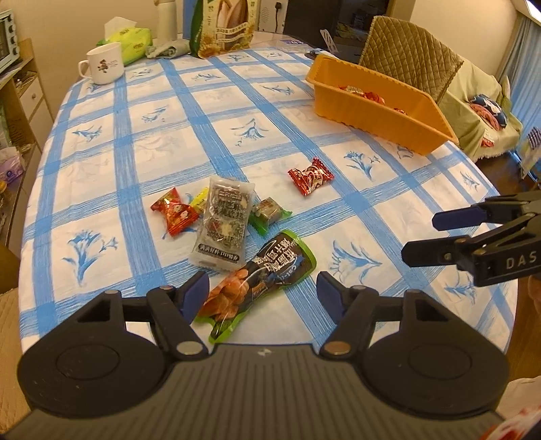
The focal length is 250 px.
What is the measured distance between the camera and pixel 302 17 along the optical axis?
86.7cm

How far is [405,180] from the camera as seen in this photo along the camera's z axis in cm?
32.1

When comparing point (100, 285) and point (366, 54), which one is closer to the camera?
point (100, 285)

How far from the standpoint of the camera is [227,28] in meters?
0.504

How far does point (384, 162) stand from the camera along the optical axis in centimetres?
33.9

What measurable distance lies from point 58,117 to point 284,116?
1.425 feet

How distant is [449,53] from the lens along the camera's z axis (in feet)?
1.955

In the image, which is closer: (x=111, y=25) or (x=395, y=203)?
(x=395, y=203)

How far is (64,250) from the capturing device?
19.8 centimetres

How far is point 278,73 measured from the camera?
496 mm

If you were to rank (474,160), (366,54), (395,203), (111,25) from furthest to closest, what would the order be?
(474,160)
(366,54)
(111,25)
(395,203)

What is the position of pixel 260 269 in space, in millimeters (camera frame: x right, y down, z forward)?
(-2, 43, 193)

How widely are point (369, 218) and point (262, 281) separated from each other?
0.151 m

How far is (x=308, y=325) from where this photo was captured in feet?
0.626

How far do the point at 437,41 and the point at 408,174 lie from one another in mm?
792

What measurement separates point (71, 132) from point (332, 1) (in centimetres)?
118.6

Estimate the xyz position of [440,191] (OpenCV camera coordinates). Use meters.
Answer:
(0.273, -0.035, 0.321)

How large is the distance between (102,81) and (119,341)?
1.888ft

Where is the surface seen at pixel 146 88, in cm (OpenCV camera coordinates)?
(-22.7, -24.3, 40.8)

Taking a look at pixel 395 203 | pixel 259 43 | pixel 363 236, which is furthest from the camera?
pixel 259 43

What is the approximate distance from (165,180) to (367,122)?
31.2 centimetres

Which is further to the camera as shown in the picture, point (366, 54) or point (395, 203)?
point (366, 54)

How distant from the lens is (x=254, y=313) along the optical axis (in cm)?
19.3
